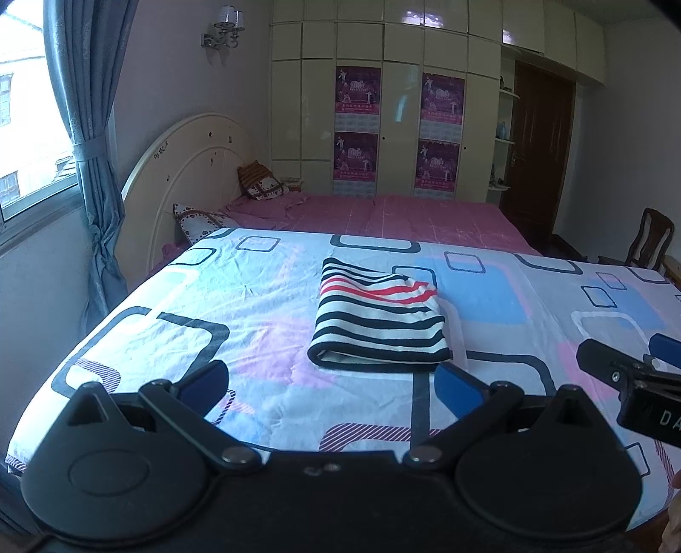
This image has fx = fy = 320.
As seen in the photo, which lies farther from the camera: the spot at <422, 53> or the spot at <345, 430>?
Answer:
It would be the spot at <422, 53>.
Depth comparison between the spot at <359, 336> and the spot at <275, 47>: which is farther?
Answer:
The spot at <275, 47> is farther.
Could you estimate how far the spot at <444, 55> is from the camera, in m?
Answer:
2.06 m from the camera.
